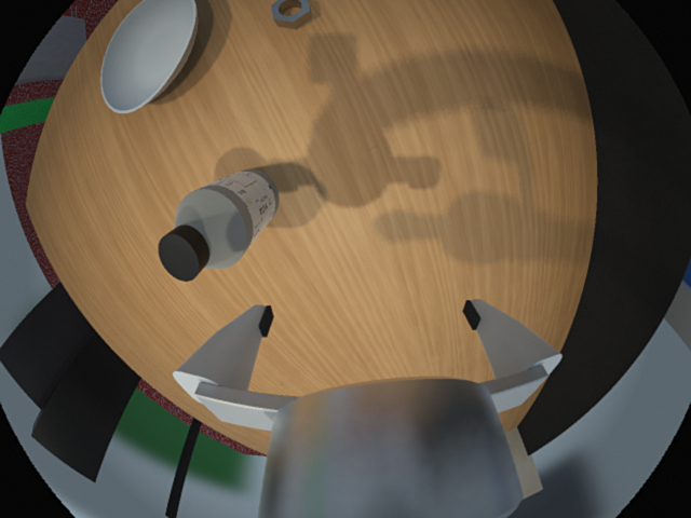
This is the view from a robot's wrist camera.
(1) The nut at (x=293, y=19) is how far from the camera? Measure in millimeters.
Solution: Close to 117 mm.
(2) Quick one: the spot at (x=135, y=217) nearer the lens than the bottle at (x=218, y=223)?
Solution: No.
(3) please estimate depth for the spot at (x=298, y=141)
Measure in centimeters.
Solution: Somewhere near 18.9 cm.
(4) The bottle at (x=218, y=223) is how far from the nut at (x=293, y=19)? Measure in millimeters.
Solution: It comes to 182 mm.
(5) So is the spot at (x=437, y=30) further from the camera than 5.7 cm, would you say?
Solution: Yes.
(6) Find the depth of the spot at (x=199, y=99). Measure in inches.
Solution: Around 6.3 in.
